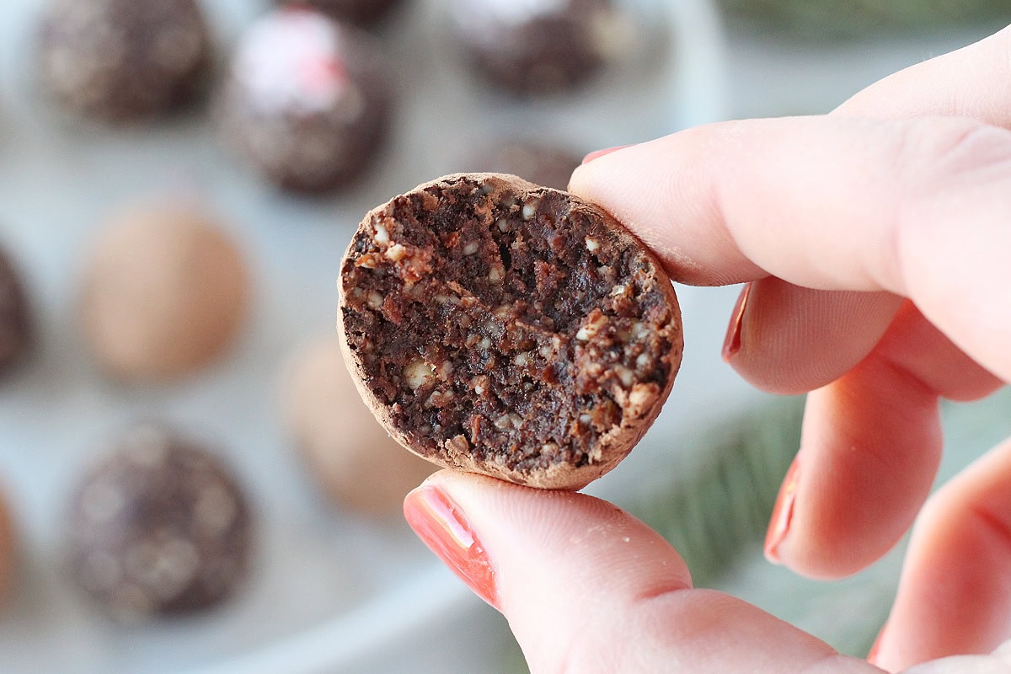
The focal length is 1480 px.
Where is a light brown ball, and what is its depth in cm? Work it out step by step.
Location: (345, 434)
Opposite edges: (294, 355), (393, 512)
Span in the image = sqrt((393 - 294)**2 + (512 - 355)**2) = 186 px
Real span ~ 3.1 cm
Distance from the camera = focal length * real span / span in the image = 1480 * 3.1 / 186 = 24.7 cm
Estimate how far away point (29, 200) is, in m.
0.28
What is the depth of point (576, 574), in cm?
14.5
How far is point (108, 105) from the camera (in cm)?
27.1
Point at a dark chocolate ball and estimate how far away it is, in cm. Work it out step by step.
Location: (158, 528)
Opposite edges: (148, 616), (171, 431)
Span in the image = sqrt((171 - 148)**2 + (616 - 431)**2) = 186 px
Real span ~ 3.0 cm
Distance from the camera = focal length * real span / span in the image = 1480 * 3.0 / 186 = 23.9 cm
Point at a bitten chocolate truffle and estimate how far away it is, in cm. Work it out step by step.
Location: (507, 328)
Opposite edges: (347, 253), (659, 404)
Span in the image = sqrt((659 - 347)**2 + (404 - 253)**2) = 347 px
Real span ~ 3.6 cm
Distance from the camera = focal length * real span / span in the image = 1480 * 3.6 / 347 = 15.4 cm
